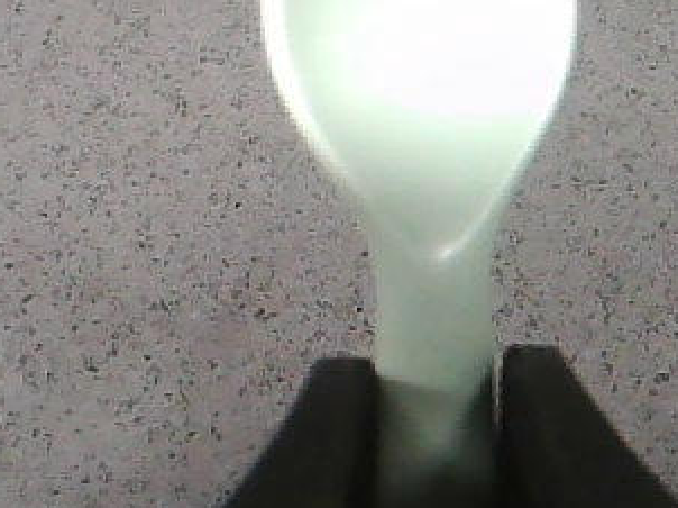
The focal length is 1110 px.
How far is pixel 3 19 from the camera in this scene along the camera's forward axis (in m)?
0.410

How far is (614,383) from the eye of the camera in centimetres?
36.8

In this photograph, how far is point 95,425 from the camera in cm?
37.2

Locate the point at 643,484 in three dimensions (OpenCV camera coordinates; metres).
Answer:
(0.024, 0.018, 0.089)

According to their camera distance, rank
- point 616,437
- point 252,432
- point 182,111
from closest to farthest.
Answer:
point 616,437 < point 252,432 < point 182,111

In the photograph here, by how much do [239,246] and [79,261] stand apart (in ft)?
0.174

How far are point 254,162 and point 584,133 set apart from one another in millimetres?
118

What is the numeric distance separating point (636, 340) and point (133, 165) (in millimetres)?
183

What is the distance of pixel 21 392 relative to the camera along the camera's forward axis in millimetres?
376

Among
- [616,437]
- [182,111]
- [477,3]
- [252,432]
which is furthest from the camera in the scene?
[182,111]

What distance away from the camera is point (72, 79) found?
15.88 inches

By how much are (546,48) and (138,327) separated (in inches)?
11.03

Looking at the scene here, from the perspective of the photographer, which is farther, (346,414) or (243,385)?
(243,385)

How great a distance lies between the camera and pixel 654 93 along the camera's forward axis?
394 mm

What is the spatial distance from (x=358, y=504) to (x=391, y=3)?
5.0 cm

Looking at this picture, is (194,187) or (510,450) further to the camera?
(194,187)

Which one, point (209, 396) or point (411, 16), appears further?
point (209, 396)

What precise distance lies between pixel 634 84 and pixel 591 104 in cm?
1.8

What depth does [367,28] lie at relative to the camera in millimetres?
114

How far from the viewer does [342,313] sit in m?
0.378

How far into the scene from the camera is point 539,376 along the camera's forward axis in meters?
0.110

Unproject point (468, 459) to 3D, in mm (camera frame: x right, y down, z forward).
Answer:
(13, 21, 114)

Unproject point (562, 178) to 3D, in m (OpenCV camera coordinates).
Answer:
(0.079, -0.026, 0.387)
